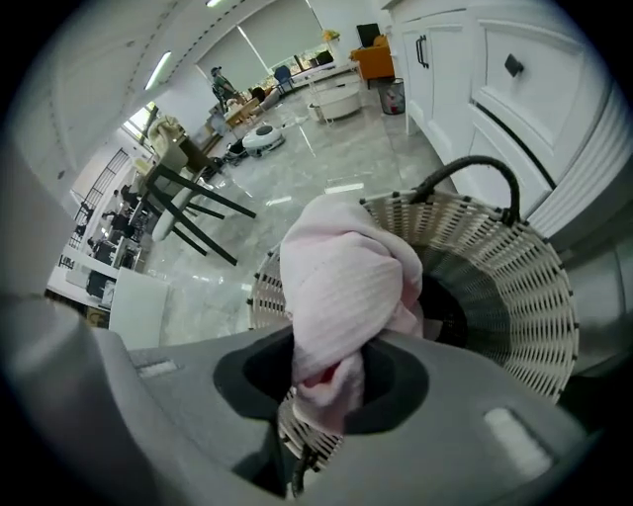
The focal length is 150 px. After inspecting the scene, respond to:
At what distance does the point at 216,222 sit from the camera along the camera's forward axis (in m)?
1.244

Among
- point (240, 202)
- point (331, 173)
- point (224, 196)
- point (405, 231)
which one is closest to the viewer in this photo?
point (405, 231)

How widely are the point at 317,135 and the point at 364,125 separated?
42.0cm

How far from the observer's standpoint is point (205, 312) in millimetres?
846

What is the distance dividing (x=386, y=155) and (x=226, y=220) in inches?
51.54

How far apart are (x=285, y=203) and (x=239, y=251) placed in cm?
43.7

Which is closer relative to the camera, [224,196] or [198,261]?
[198,261]

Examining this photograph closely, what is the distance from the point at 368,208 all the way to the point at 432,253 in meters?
0.189

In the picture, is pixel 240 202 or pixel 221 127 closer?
pixel 240 202

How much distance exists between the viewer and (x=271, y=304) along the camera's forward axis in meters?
0.229

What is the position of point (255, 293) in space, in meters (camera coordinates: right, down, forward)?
(-0.095, 0.066, 0.210)

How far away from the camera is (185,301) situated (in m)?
1.002

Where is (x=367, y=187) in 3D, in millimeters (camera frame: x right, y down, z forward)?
(253, -321, 727)

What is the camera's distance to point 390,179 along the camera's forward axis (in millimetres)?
693

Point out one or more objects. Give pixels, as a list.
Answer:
- pale pink cloth (346, 292)
- white woven basket (539, 297)

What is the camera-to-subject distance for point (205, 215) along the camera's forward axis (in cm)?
144.3

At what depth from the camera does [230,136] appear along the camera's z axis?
3.110 meters

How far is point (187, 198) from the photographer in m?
0.603
